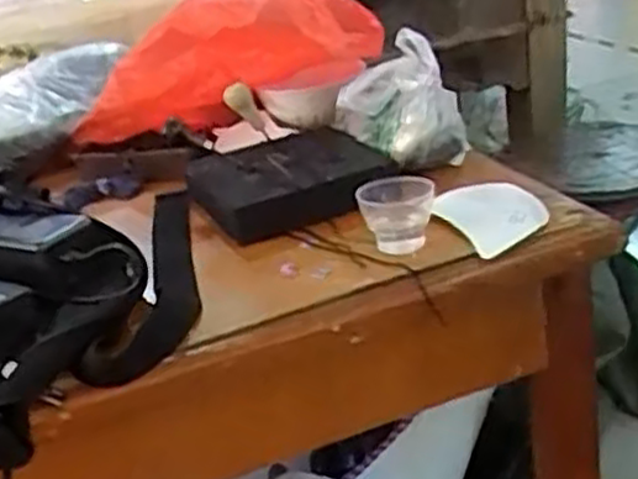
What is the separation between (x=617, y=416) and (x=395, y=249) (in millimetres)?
794

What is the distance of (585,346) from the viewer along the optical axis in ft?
2.422

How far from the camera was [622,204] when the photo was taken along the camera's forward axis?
106.3 cm

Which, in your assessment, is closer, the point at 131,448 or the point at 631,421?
the point at 131,448

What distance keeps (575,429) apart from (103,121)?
55.5cm

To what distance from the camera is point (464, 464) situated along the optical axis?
42.85 inches

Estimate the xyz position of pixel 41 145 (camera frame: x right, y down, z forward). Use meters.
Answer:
(-0.286, -0.097, 0.936)

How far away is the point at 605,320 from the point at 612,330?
0.019m

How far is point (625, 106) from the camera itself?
245.3cm

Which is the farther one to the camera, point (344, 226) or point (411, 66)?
point (411, 66)

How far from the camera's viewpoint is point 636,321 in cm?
126.0

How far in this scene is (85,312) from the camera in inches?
23.83

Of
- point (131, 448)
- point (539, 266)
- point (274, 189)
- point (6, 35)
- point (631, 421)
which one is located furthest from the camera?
point (631, 421)

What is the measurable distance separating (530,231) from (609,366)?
719mm

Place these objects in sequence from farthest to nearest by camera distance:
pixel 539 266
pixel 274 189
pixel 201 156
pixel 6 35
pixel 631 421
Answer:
1. pixel 631 421
2. pixel 6 35
3. pixel 201 156
4. pixel 274 189
5. pixel 539 266

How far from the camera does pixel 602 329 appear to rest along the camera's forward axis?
1.282m

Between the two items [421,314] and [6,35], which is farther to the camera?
[6,35]

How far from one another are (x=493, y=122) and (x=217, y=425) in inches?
62.00

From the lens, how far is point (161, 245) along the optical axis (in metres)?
0.733

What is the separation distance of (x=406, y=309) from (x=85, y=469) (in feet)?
0.750

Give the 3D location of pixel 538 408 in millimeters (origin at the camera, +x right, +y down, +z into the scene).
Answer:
(205, 158, 827)

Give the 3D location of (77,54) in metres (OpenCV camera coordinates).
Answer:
(-0.274, -0.209, 1.027)

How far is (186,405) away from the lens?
0.570 m
